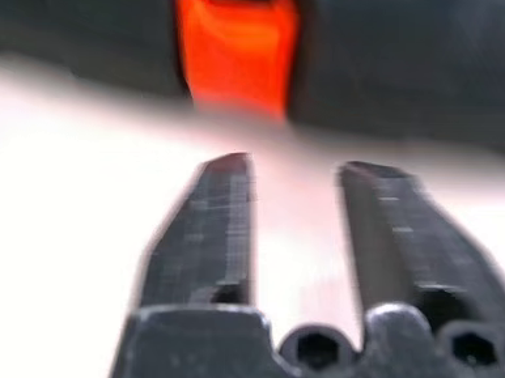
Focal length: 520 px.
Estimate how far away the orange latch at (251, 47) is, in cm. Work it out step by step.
Real size ≈ 3.1 cm
Edge pixels: (179, 36), (293, 54)
Apparent size = √((293 - 179)² + (54 - 36)²) = 115 px
Distance from the camera = focal length · real size / apparent size = 520 · 3.1 / 115 = 14.0 cm
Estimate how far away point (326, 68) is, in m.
0.139
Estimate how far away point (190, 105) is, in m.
0.184
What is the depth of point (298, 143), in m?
0.175
